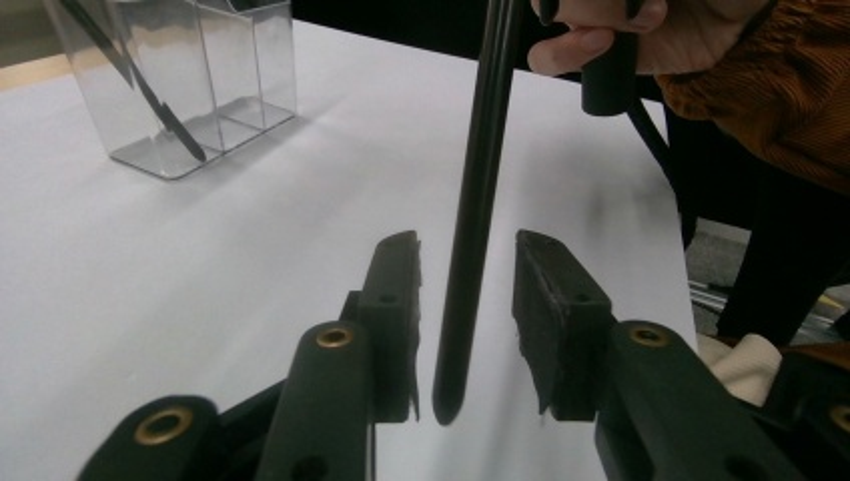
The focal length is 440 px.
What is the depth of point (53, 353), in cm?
16.9
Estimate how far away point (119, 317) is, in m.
0.19
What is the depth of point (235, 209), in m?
0.25
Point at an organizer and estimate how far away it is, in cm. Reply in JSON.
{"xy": [185, 63], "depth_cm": 24.2}
